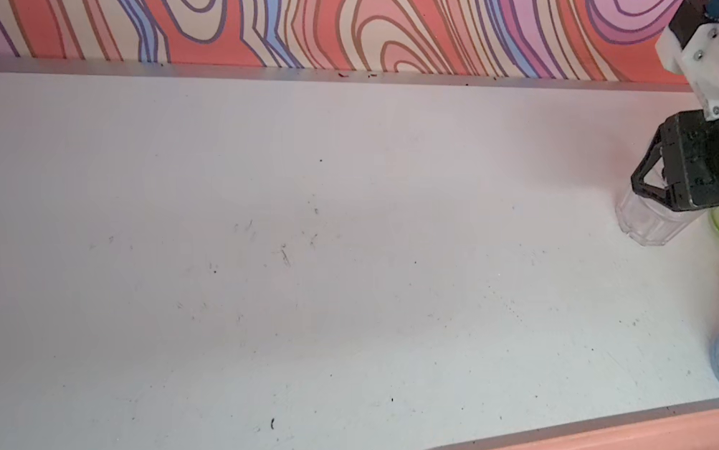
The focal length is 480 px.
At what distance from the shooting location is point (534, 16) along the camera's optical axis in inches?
21.64

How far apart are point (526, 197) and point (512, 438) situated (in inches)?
9.20

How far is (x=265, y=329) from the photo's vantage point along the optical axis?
1.369 feet

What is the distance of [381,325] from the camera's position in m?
0.415

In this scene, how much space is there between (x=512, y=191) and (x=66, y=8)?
0.466 m

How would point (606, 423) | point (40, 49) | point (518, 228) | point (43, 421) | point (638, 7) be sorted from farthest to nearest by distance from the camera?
point (40, 49) > point (638, 7) > point (518, 228) > point (43, 421) > point (606, 423)

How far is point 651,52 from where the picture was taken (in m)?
0.579

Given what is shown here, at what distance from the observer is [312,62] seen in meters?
0.603

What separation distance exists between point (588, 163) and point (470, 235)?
17.6 centimetres

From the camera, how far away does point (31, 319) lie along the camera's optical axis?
430 mm

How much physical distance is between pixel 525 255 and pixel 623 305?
105mm

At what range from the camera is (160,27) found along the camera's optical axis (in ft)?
1.887

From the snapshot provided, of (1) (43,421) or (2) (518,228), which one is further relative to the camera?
(2) (518,228)

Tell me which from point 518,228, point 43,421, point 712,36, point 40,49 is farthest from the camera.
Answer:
point 40,49

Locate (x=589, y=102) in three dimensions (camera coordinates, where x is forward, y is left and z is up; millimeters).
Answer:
(563, -288, 144)

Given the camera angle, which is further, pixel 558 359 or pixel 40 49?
pixel 40 49

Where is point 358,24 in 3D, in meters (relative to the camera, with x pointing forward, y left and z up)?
(0.566, -0.007, 0.207)

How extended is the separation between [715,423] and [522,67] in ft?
1.453

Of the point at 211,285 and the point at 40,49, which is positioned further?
the point at 40,49

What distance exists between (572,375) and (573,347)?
2.4 centimetres

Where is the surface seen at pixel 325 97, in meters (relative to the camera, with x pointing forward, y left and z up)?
(0.559, 0.029, 0.129)

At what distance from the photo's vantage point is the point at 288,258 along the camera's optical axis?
17.81 inches

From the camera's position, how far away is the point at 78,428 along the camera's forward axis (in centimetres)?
38.4
